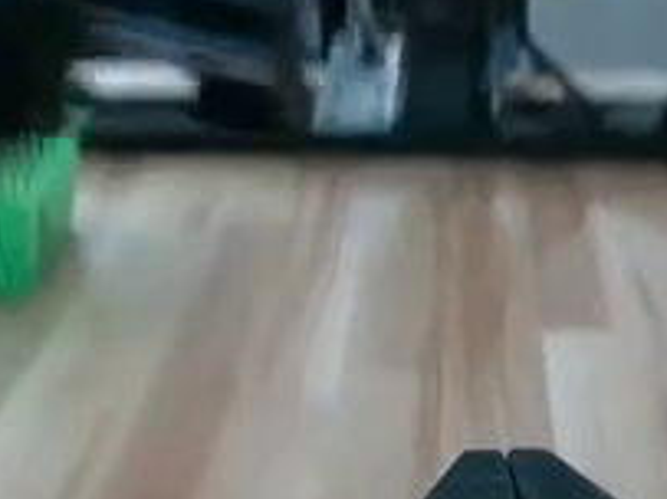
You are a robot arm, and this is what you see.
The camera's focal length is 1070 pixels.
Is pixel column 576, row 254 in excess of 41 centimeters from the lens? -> Yes.
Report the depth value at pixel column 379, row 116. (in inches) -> ~26.5 inches.
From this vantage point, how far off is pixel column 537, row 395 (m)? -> ~0.433 meters.
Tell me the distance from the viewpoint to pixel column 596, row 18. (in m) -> ~3.415 meters.
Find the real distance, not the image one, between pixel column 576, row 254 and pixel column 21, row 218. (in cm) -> ~27.2 centimeters.
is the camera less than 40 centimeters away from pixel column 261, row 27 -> Yes.
